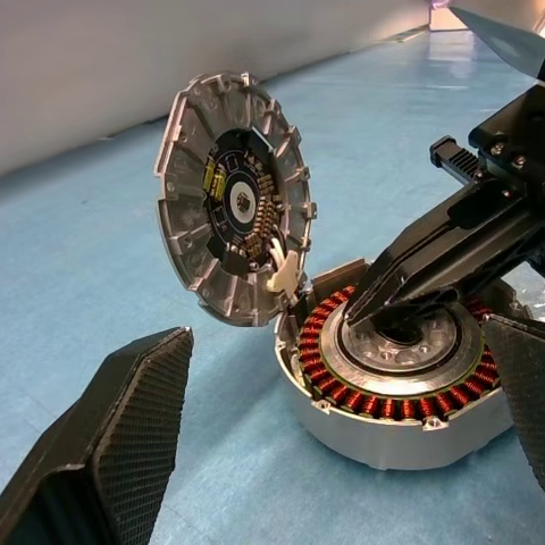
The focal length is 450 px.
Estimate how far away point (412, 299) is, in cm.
15.7
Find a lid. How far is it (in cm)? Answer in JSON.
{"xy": [235, 207], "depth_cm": 16.5}
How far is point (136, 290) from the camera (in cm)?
27.2
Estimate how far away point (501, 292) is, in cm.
17.8
